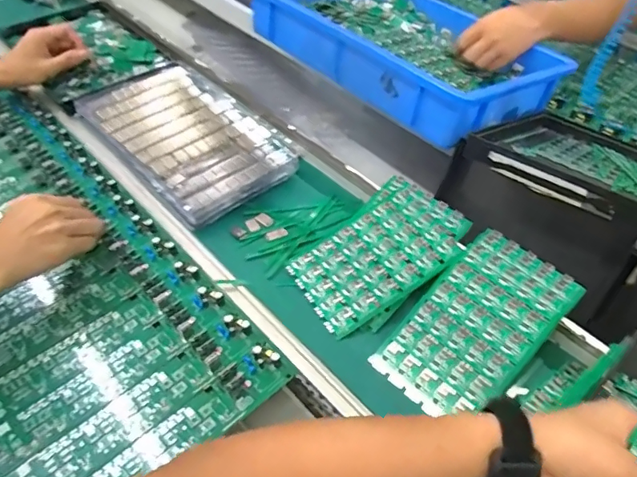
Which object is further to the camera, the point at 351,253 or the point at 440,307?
the point at 351,253

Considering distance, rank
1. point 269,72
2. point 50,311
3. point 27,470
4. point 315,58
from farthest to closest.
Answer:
point 269,72 > point 315,58 > point 50,311 > point 27,470

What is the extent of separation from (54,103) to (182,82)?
0.667ft

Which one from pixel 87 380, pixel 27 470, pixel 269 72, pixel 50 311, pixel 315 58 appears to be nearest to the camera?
pixel 27 470

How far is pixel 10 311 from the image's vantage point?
0.55 m

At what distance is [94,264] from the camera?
1.936ft

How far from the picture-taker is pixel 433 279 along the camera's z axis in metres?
0.52

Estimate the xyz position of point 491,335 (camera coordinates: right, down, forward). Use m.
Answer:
(0.165, 0.093, 0.478)

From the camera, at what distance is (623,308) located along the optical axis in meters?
0.54

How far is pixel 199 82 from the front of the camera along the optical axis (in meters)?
0.73

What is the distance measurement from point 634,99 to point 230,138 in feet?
2.13

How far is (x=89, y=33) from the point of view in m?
0.88

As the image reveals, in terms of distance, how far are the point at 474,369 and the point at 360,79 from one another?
1.328 feet

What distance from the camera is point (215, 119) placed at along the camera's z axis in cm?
68.9

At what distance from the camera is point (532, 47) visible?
75.1cm

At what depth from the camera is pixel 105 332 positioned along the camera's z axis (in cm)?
53.6

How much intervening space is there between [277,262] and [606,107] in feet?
1.92

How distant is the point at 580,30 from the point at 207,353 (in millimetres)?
710

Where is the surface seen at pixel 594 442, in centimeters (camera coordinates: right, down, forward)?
(18.3, 13.5, 32.8)

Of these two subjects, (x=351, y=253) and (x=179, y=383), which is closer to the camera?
(x=179, y=383)

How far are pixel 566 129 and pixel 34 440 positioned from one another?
73.8 centimetres

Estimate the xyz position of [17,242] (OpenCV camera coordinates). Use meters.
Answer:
(-0.280, 0.003, 0.486)

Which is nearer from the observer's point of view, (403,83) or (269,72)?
(403,83)
